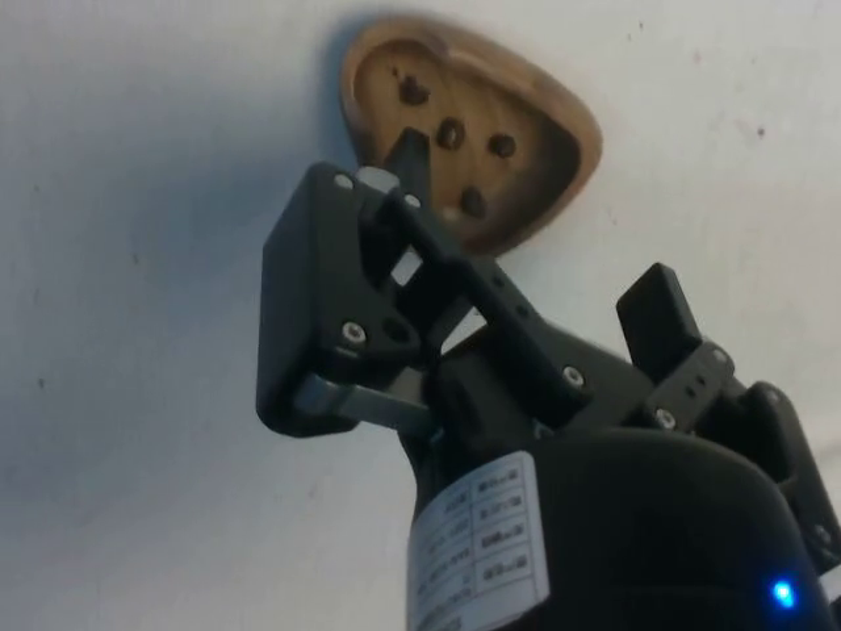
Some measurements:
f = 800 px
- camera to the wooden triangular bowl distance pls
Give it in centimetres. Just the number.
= 27.3
